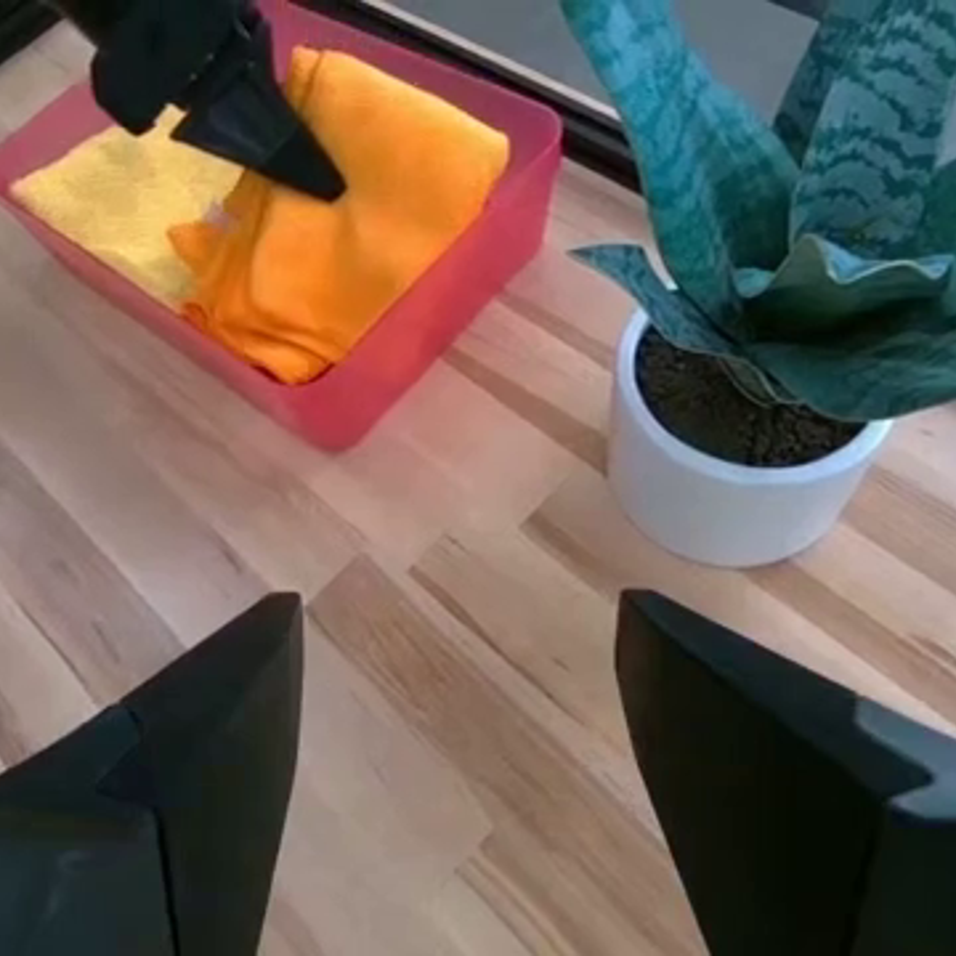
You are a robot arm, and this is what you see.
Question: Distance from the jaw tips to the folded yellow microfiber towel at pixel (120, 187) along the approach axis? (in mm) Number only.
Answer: 409

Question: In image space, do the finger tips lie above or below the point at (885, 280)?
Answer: below

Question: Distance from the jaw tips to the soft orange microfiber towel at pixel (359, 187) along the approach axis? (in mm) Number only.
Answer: 296

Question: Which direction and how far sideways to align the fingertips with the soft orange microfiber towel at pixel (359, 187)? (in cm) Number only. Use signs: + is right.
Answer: -2.5

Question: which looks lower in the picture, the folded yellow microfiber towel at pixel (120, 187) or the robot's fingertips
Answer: the robot's fingertips

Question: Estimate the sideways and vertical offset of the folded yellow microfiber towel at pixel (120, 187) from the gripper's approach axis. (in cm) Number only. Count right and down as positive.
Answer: [-16.3, -4.1]

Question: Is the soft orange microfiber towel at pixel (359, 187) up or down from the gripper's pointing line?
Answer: up

